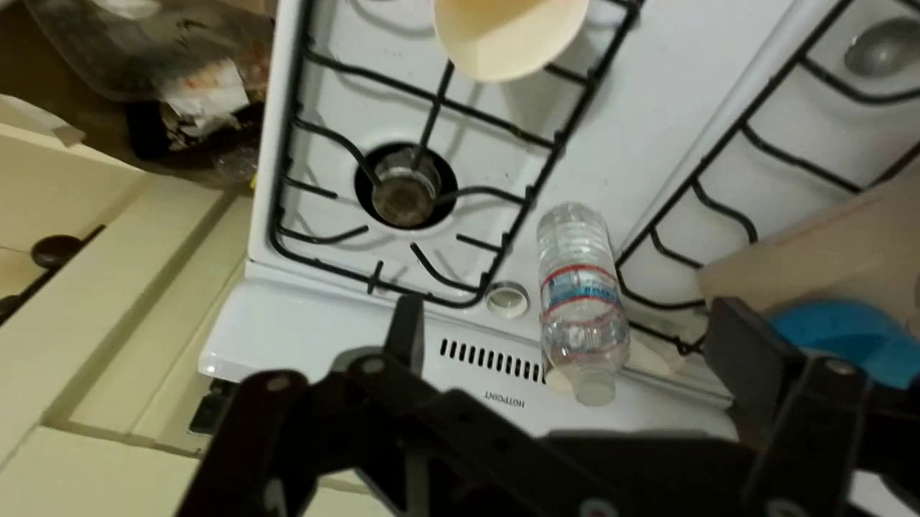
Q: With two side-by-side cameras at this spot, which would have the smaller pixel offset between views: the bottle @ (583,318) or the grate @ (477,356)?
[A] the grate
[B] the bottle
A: A
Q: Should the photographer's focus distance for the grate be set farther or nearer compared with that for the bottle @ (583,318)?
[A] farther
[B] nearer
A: A
